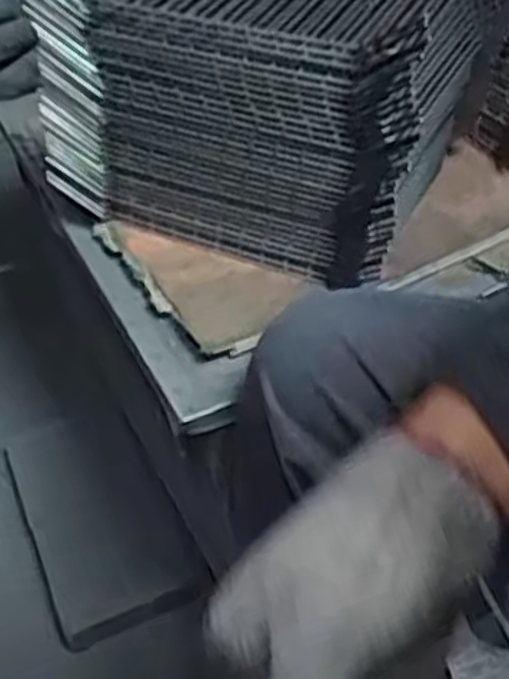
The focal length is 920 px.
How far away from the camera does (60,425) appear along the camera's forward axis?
3.598 feet

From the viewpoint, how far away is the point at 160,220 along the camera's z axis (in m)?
0.743

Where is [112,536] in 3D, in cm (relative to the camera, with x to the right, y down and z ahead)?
(-16.0, 22.4, 105.2)

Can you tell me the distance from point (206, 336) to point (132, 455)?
45.9cm

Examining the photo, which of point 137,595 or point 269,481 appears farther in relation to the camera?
point 137,595

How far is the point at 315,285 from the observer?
0.700m

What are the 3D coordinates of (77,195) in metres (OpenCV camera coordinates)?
(-0.142, -0.117, 0.759)

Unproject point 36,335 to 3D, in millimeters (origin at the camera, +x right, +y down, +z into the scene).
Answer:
(-255, -5, 1104)

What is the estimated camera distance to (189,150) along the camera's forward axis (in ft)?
2.251

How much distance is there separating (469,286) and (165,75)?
27.9cm

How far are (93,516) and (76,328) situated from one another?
22.3 cm

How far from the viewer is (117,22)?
647mm

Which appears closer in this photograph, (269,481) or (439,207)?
(269,481)

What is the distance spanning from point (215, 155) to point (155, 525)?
1.697ft

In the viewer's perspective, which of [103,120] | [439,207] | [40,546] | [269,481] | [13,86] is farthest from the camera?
[40,546]

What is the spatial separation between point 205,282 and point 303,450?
213 mm

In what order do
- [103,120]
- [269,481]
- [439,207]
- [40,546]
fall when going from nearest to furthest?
1. [269,481]
2. [103,120]
3. [439,207]
4. [40,546]

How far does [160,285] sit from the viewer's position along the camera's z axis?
2.336ft

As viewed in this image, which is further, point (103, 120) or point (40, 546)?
point (40, 546)

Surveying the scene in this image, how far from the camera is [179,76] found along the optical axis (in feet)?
2.145

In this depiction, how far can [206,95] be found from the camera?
0.655m

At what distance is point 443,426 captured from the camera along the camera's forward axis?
35.8cm

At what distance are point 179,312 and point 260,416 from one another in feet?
0.426
